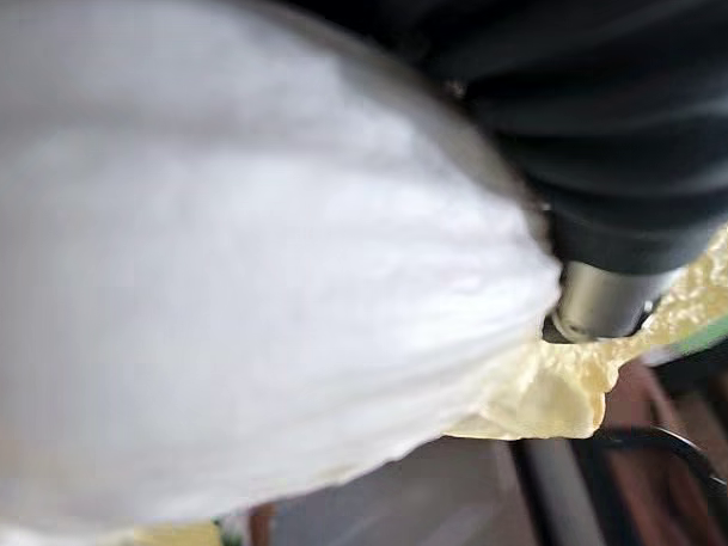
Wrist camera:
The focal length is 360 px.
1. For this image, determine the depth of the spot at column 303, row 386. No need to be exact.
Close to 0.06m.
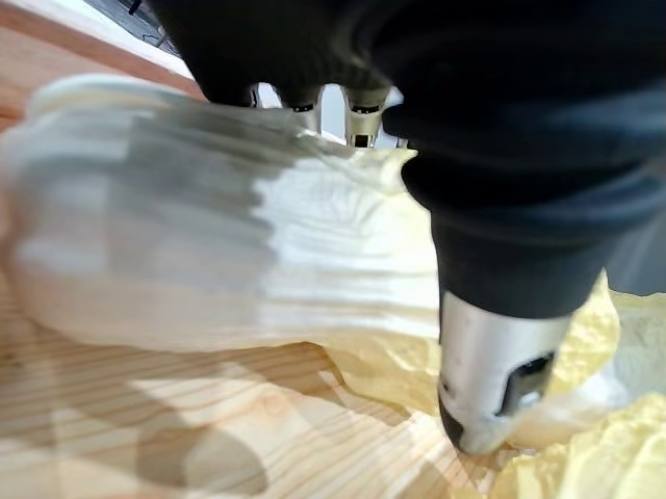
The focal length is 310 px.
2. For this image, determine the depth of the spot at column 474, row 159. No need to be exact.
Close to 0.05m.
